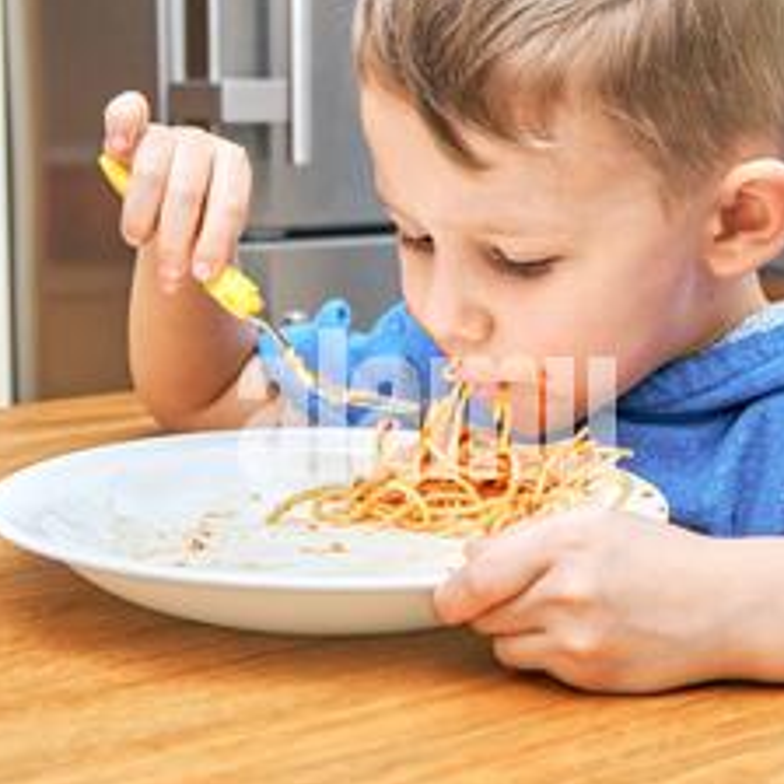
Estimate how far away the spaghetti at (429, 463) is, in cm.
92.0
